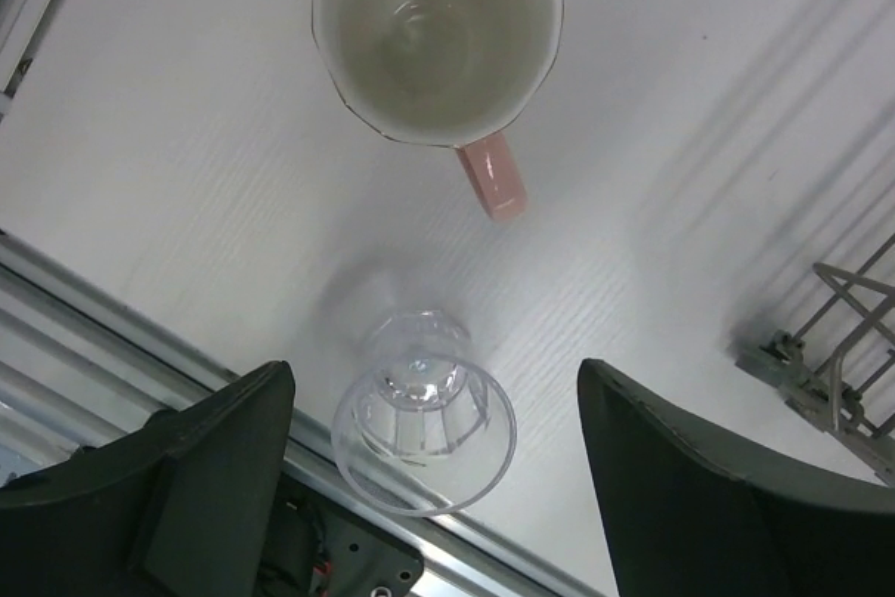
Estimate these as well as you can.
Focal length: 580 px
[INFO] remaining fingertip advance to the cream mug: 8 inches
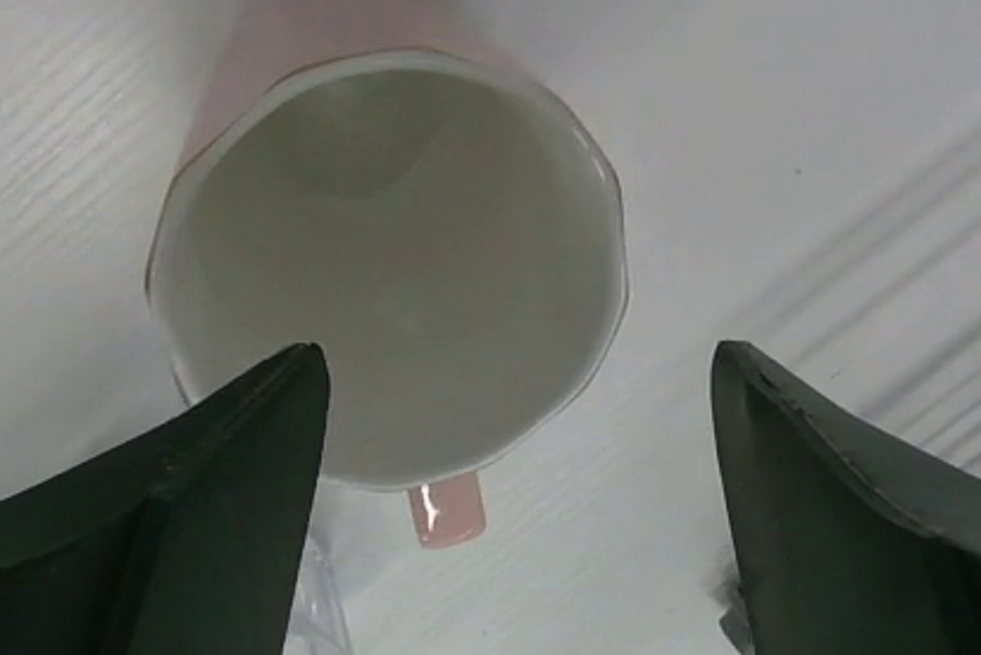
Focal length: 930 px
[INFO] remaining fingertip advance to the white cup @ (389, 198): 4 inches
